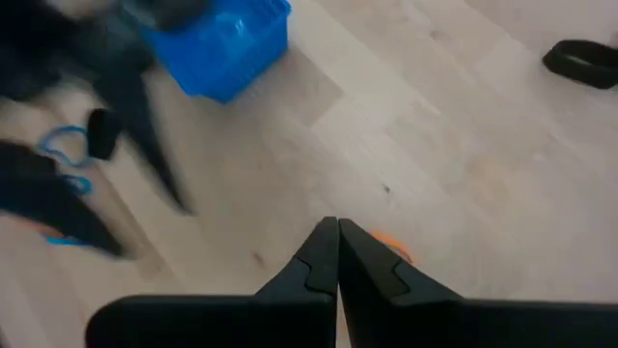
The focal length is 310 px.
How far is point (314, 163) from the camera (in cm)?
29.0
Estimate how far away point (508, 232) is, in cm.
25.2
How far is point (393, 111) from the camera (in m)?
0.29
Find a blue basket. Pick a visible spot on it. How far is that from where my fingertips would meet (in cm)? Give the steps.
Where the fingertips would meet: pixel (340, 230), depth ≈ 10.9 cm
Blue basket: pixel (217, 51), depth ≈ 25.8 cm
Ahead = object depth - fingertip depth = 25.8 - 10.9 = 14.9 cm
Right of the fingertips ≈ -8.7 cm
Down from the fingertips ≈ -12.2 cm
Straight-line distance = √(ahead² + right² + down²) = √(14.9² + (-8.7)² + (-12.2)²) = 21.1 cm
